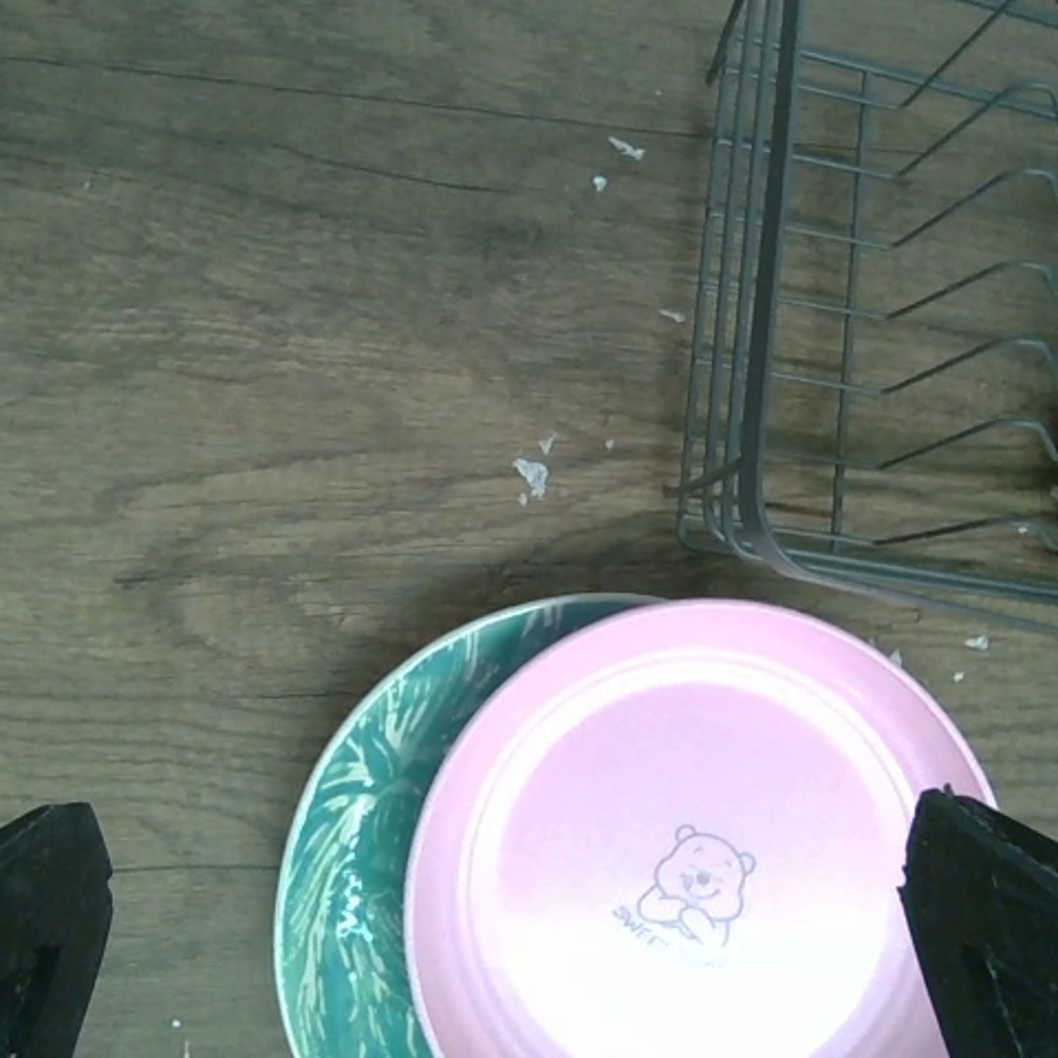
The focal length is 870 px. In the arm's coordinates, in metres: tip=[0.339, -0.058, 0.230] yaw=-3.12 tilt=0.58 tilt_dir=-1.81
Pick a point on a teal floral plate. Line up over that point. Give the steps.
Teal floral plate: at (342, 975)
Where the gripper would land: (408, 713)
Error right in the image: about -0.022 m
Error up in the image: about -0.085 m
Image right, in the arm's axes = (cos(yaw), sin(yaw)) = (cos(-3.12), sin(-3.12)) = (-1.000, -0.022)
Image up, in the arm's axes = (-sin(yaw), cos(yaw)) = (0.022, -1.000)
Move = error right * image right + error up * image up = -0.022 * (-1.000, -0.022) + (-0.085) * (0.022, -1.000) = (0.020, 0.085) m
New position = tip + move = (0.339, -0.058) + (0.020, 0.085) = (0.359, 0.027) m
Length of the move = sqrt(0.020^2 + 0.085^2) = 0.087 m
Lined up to begin with (within 0.02 m)? 0.087 >= 0.02, so no
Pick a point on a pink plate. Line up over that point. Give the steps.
Pink plate: at (655, 869)
Where the gripper would land: (408, 713)
Error right in the image: about 0.085 m
Error up in the image: about -0.056 m
Image right, in the arm's axes = (cos(yaw), sin(yaw)) = (cos(-3.12), sin(-3.12)) = (-1.000, -0.022)
Image up, in the arm's axes = (-sin(yaw), cos(yaw)) = (0.022, -1.000)
Move = error right * image right + error up * image up = 0.085 * (-1.000, -0.022) + (-0.056) * (0.022, -1.000) = (-0.086, 0.054) m
New position = tip + move = (0.339, -0.058) + (-0.086, 0.054) = (0.253, -0.004) m
Length of the move = sqrt((-0.086)^2 + 0.054^2) = 0.102 m
Lined up to begin with (within 0.02 m)? 0.102 >= 0.02, so no
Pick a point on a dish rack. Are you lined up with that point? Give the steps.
Dish rack: at (948, 236)
Where the gripper would land: (408, 713)
Error right in the image: about 0.230 m
Error up in the image: about 0.193 m
Image right, in the arm's axes = (cos(yaw), sin(yaw)) = (cos(-3.12), sin(-3.12)) = (-1.000, -0.022)
Image up, in the arm's axes = (-sin(yaw), cos(yaw)) = (0.022, -1.000)
Move = error right * image right + error up * image up = 0.230 * (-1.000, -0.022) + 0.193 * (0.022, -1.000) = (-0.226, -0.198) m
New position = tip + move = (0.339, -0.058) + (-0.226, -0.198) = (0.113, -0.256) m
Length of the move = sqrt((-0.226)^2 + (-0.198)^2) = 0.300 m
Lined up (within 0.02 m)? 0.300 >= 0.02, so no
